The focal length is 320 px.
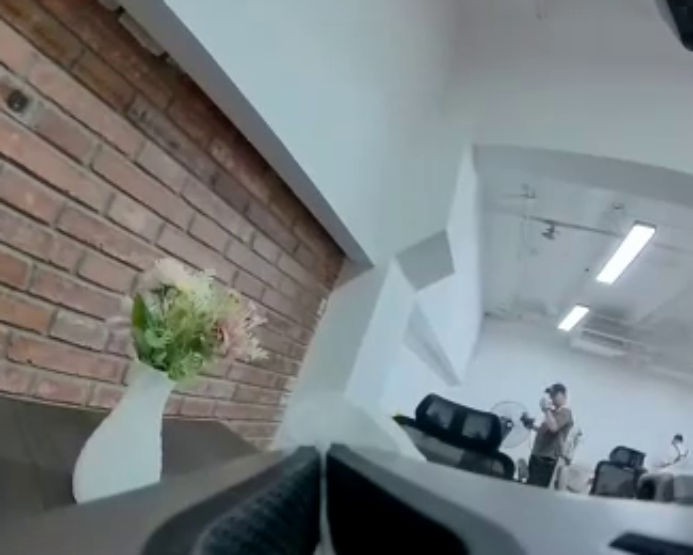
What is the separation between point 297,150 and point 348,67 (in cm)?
32.1

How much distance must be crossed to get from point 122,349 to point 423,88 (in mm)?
1441

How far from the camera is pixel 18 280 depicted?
0.356m

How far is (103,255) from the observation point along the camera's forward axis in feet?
1.581

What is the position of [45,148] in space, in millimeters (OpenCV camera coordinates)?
(-461, -211, 360)

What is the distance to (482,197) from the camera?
122.43 inches

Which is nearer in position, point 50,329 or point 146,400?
point 146,400

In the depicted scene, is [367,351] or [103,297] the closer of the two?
[103,297]

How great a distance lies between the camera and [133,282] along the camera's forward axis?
1.784 ft

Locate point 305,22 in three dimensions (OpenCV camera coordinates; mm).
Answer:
(-80, -577, 617)

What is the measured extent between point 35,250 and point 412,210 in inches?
44.85

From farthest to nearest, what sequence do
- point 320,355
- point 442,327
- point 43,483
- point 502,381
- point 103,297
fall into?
point 502,381 → point 442,327 → point 320,355 → point 103,297 → point 43,483

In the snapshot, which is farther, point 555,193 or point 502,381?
point 502,381

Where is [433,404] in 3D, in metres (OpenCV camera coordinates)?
(0.370, 0.525, 1.265)

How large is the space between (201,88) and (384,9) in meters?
0.741

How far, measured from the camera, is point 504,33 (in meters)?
1.509

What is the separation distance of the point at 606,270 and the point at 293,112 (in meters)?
3.670

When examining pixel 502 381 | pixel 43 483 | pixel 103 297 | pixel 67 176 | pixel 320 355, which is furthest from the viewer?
pixel 502 381

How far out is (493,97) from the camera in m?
1.371

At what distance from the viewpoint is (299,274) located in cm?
101.7

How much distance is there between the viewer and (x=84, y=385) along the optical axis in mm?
472

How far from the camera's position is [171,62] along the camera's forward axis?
1.664 feet

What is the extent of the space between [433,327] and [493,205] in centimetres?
173.3
